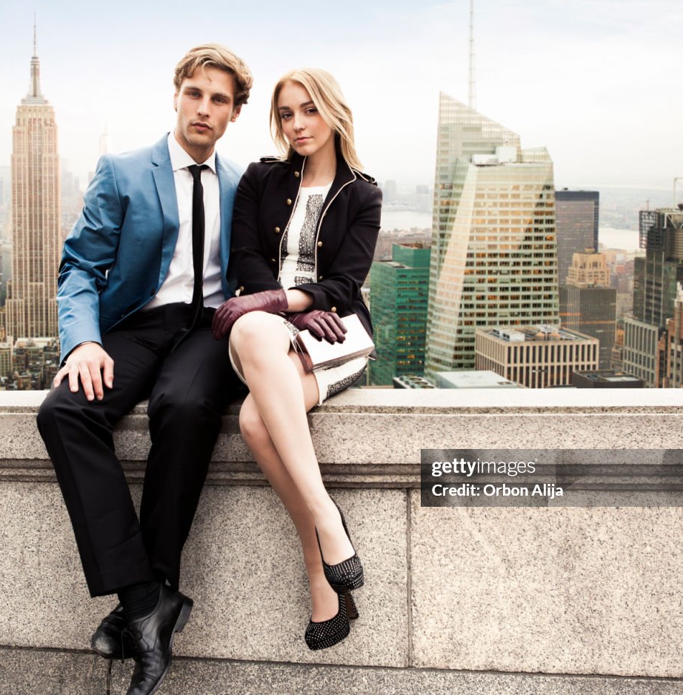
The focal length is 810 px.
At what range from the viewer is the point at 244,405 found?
2.44 metres

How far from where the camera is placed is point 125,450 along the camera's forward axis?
102 inches

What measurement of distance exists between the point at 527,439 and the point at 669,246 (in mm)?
72995

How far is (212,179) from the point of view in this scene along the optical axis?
3.02 meters

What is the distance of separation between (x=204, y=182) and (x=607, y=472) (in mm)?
1741

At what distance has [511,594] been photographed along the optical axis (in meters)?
2.55

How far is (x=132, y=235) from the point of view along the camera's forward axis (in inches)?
112

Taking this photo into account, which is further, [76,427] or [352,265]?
[352,265]

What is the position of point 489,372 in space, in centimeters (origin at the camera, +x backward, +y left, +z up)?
(-7075, -1300, -218)

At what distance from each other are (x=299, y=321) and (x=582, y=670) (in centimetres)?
143

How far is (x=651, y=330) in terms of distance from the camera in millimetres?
70190

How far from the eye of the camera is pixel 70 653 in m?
2.71

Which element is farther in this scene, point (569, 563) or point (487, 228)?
point (487, 228)

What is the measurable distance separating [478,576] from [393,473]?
43 cm

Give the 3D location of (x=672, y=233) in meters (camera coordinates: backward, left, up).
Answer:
(-69.15, -28.51, 9.80)

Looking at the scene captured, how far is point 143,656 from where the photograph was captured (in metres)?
2.27

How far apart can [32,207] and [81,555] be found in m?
63.3

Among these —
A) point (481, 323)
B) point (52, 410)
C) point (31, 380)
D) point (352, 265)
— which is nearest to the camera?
point (52, 410)

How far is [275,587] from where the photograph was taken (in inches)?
104

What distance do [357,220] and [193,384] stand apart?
2.86ft

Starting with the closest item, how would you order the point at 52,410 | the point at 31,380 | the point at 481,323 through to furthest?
1. the point at 52,410
2. the point at 31,380
3. the point at 481,323

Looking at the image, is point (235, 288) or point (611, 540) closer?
point (611, 540)

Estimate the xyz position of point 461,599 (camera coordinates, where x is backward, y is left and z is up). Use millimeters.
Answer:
(-2563, -384, -802)
